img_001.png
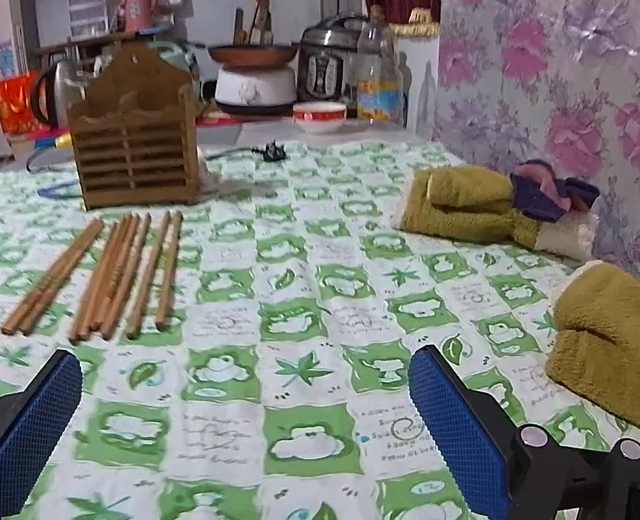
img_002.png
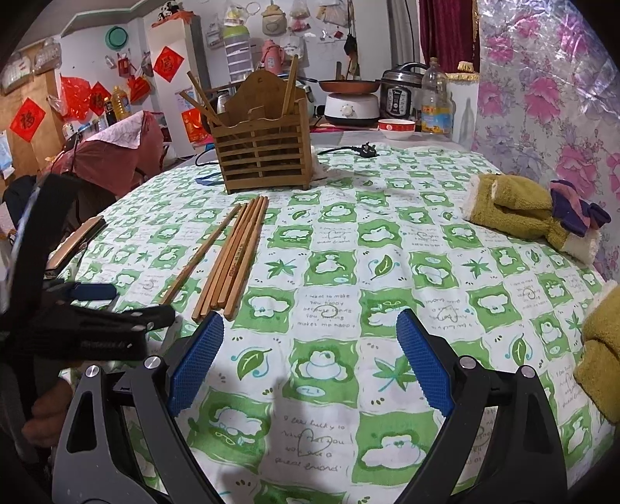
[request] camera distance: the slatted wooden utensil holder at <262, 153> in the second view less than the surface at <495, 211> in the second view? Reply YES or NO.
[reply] NO
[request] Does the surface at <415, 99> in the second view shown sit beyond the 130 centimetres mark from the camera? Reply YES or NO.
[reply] NO
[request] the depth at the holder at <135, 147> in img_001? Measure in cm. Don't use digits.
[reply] Forty-one centimetres
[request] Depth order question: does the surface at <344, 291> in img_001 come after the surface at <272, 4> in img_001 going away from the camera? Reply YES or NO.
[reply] NO
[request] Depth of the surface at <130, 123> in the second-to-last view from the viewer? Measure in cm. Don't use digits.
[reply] Thirty-nine centimetres
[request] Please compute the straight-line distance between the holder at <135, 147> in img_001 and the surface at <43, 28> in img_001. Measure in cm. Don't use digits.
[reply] Two hundred sixty-two centimetres
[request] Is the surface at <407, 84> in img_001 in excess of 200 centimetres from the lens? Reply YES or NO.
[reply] NO
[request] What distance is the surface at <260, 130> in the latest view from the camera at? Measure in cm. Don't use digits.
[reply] Thirty-two centimetres
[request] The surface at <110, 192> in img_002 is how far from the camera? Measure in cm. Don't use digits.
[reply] One hundred twenty-six centimetres
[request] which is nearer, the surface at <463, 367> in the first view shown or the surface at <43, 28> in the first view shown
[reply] The surface at <463, 367> in the first view shown
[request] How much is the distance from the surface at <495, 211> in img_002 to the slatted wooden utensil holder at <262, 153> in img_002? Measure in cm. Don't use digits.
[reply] Thirty-three centimetres
